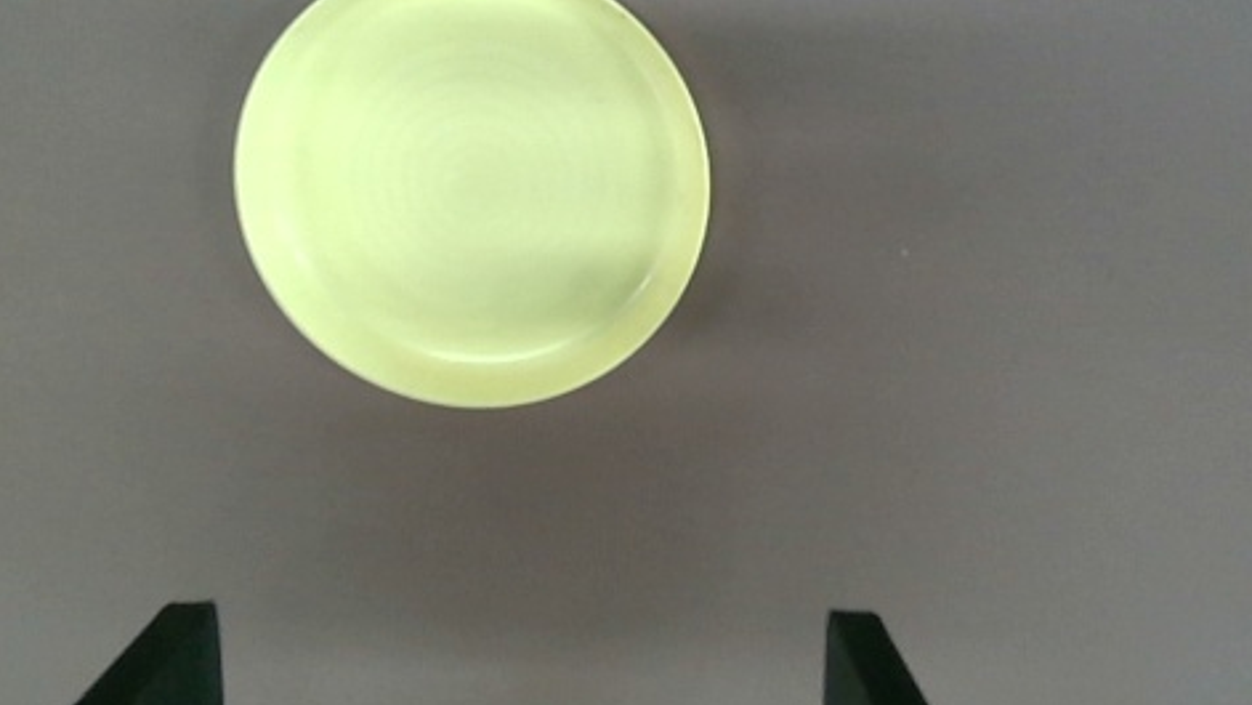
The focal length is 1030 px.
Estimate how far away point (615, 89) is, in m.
0.40
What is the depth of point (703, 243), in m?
0.43
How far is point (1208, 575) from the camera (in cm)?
47.9
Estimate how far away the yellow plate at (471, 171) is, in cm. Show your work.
Physical span ≈ 18.7 cm
Edges: (235, 179), (708, 179)
Span in the image = 708 − 235 = 473 px
Distance from the camera = focal length × physical span ÷ span in the image = 1030 × 18.7 ÷ 473 = 40.7 cm
